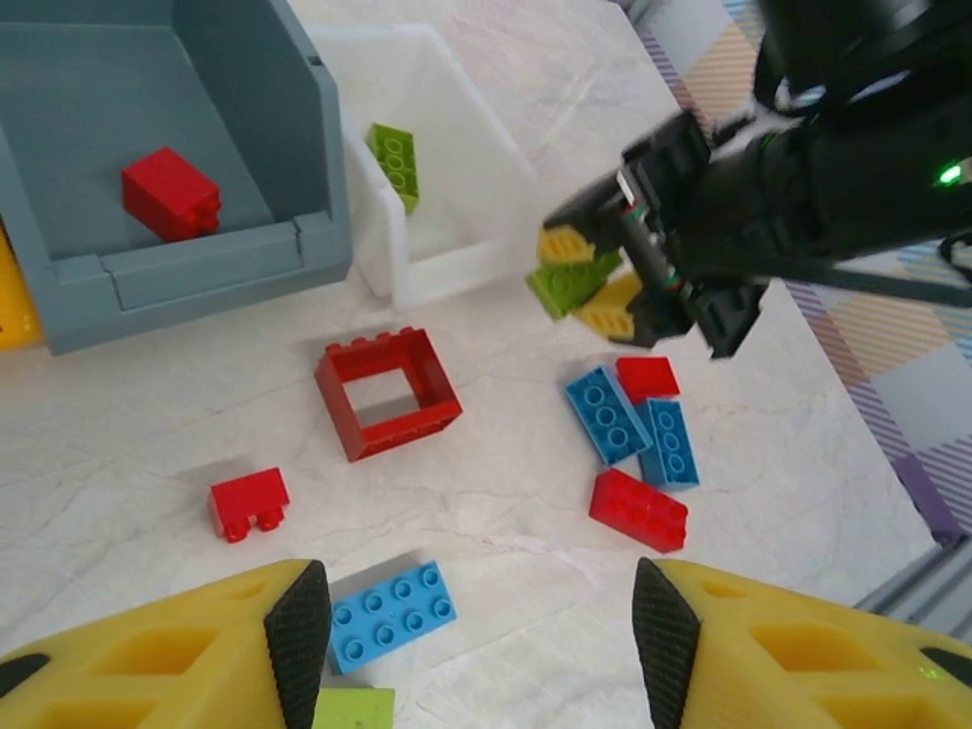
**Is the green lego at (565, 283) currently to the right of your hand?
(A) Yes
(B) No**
A

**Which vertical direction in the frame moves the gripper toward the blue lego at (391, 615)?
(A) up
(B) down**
B

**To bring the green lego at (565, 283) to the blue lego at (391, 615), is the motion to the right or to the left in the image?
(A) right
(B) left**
B

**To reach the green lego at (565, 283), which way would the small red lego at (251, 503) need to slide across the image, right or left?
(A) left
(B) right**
B

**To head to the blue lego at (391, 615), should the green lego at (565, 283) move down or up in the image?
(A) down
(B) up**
A

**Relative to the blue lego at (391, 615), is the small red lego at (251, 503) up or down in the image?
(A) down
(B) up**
B

